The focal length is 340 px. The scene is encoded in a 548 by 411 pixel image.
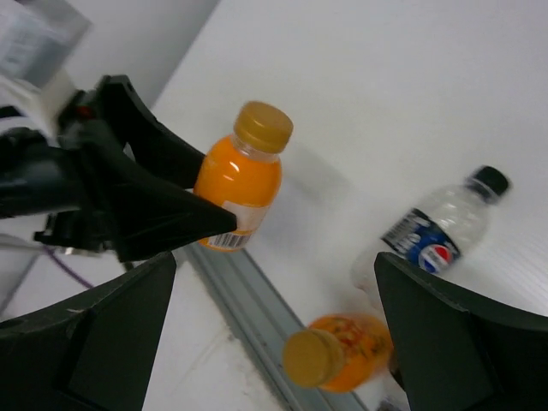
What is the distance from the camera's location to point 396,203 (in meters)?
0.348

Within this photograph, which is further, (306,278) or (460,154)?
(306,278)

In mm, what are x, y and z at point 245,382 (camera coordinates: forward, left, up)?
(394, 39, -206)

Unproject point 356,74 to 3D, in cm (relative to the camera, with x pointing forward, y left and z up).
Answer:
(41.6, -9.7, 16.6)

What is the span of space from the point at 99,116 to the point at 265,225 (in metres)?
0.258

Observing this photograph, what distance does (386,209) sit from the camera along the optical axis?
1.155 feet

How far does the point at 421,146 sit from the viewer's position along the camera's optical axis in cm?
34.7

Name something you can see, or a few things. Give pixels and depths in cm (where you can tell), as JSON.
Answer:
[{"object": "orange bottle", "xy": [342, 351], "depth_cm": 25.2}, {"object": "blue-labelled clear bottle", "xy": [437, 235]}]

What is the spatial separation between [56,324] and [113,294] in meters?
0.024

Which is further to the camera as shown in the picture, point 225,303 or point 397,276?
point 225,303

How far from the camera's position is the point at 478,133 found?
12.55 inches

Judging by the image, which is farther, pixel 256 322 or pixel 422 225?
pixel 256 322

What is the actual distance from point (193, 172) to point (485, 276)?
0.877ft

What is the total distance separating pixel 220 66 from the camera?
23.01 inches

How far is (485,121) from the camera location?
318 mm

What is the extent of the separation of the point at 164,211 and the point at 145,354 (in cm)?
11.5

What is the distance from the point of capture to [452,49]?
0.353m

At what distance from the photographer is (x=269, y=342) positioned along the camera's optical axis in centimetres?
39.6
